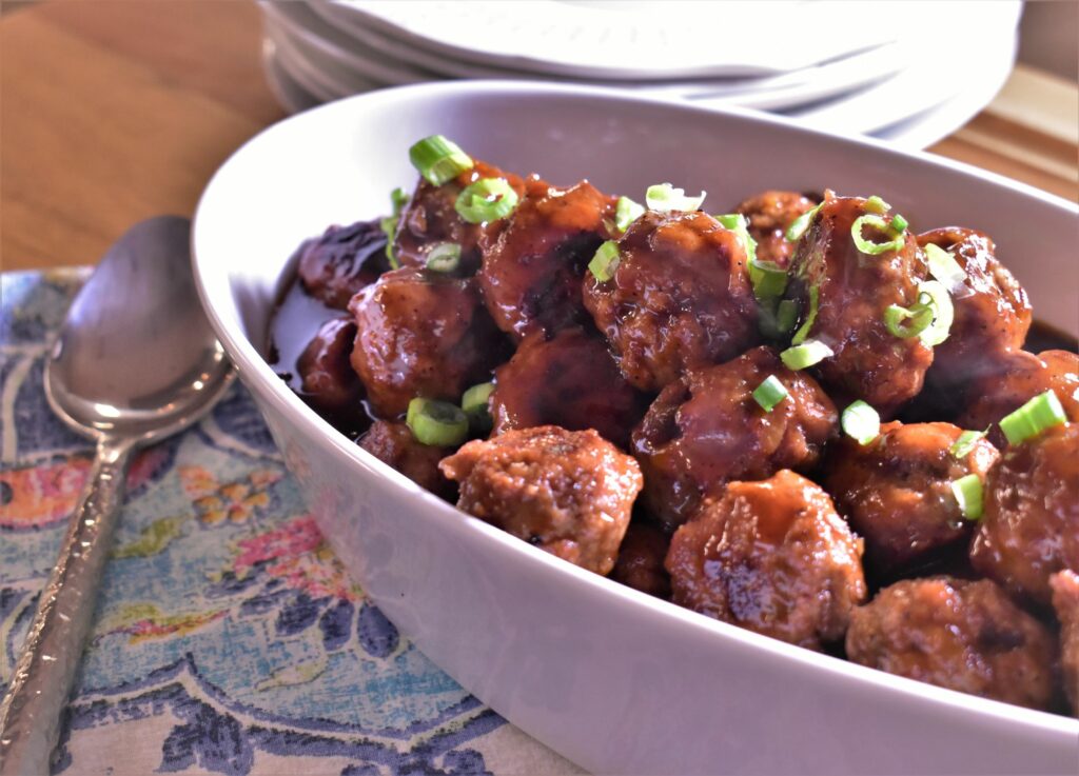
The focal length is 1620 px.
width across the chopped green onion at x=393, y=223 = 0.4 centimetres
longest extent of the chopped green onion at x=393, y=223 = 1.7 centimetres
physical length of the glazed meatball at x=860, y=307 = 3.7 centimetres
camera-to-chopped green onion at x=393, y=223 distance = 33.1 centimetres
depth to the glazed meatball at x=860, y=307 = 26.7 centimetres
